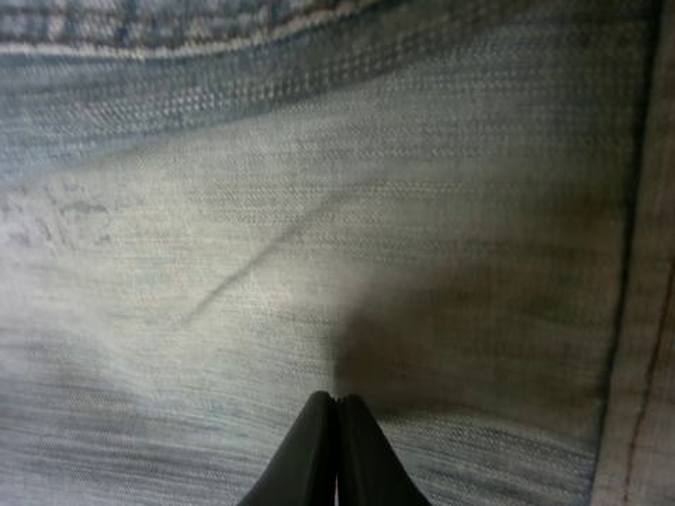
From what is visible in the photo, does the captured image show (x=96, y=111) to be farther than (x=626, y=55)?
Yes

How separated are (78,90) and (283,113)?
0.155 ft

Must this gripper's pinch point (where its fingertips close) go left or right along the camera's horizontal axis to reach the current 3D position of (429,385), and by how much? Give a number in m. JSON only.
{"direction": "right", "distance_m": 0.019}

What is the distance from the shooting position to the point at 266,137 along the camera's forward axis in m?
0.08

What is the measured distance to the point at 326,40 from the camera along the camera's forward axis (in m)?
0.07

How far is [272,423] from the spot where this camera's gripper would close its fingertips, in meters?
0.03

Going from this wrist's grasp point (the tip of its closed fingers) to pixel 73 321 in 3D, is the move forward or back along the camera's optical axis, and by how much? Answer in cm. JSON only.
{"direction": "forward", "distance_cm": 2.9}

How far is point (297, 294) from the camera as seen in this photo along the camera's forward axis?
9.5 centimetres

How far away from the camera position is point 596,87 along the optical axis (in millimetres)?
65

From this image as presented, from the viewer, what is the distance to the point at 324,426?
0.08 meters

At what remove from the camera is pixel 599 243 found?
0.239ft

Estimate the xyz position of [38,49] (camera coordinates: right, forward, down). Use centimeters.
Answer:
(-6.2, 9.4, -4.2)

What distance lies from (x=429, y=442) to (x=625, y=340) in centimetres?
4.5

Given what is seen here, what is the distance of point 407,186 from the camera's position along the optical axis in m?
0.08

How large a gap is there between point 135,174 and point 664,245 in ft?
0.33

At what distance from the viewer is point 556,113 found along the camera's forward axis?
68 mm

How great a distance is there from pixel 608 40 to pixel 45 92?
0.11m

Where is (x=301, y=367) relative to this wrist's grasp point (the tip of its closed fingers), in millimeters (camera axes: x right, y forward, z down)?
(-7, 8, -9)

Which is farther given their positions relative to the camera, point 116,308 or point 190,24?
point 116,308

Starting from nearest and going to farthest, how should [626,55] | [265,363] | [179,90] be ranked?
[626,55] → [179,90] → [265,363]

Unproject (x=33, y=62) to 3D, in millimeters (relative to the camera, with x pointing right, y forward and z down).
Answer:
(-65, 95, -40)

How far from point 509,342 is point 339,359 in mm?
35

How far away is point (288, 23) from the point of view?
75 mm

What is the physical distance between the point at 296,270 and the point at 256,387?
3.6cm

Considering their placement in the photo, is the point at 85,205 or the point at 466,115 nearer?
the point at 466,115

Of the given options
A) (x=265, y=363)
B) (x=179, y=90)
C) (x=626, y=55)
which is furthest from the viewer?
(x=265, y=363)

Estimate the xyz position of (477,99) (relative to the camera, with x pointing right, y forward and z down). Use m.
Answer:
(0.022, 0.070, -0.024)
